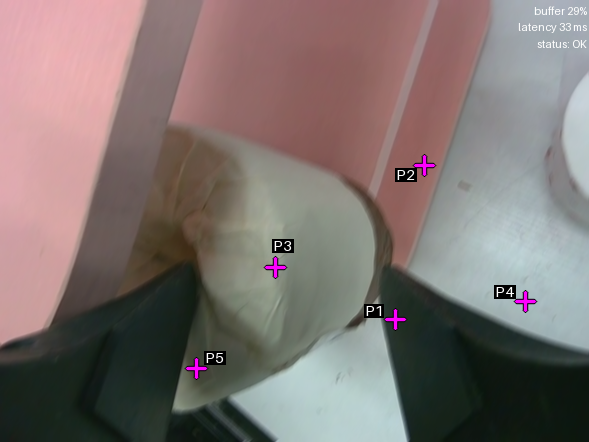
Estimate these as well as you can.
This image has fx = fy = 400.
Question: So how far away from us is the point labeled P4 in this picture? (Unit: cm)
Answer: 35.3 centimeters

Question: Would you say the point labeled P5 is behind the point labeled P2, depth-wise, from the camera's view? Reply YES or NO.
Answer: NO

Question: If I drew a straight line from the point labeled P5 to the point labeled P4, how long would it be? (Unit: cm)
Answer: 32.4 centimeters

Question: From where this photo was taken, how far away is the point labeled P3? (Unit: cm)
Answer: 12.3 centimeters

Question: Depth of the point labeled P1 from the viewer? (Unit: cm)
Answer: 12.5 centimeters

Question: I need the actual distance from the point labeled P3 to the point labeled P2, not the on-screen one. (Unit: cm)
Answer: 29.2 centimeters

